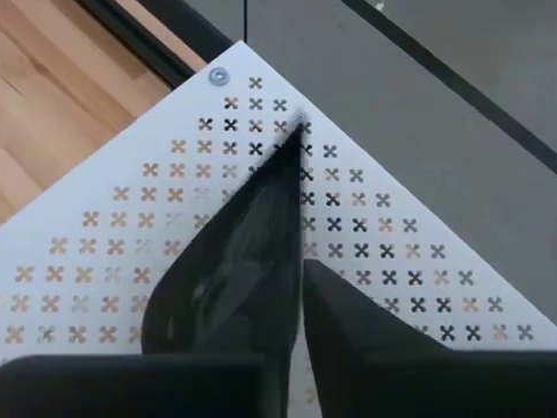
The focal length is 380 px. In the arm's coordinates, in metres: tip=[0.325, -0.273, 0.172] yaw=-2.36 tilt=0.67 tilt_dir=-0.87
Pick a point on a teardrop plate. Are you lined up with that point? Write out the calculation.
Teardrop plate: at (245, 256)
Going straight down, the gripper lands at: (282, 291)
Offset right in the image ≈ -0.015 m
Offset up in the image ≈ 0.012 m
Image right, in the arm's axes = (cos(yaw), sin(yaw)) = (cos(-2.36), sin(-2.36)) = (-0.710, -0.704)
Image up, in the arm's axes = (-sin(yaw), cos(yaw)) = (0.704, -0.710)
Move = offset right × image right + offset up × image up = -0.015 × (-0.710, -0.704) + 0.012 × (0.704, -0.710) = (0.019, 0.002) m
New position = tip + move = (0.325, -0.273) + (0.019, 0.002) = (0.344, -0.271) m
Length of the move = √(0.019² + 0.002²) = 0.019 m
Lined up (within 0.02 m)? 0.019 < 0.02, so yes
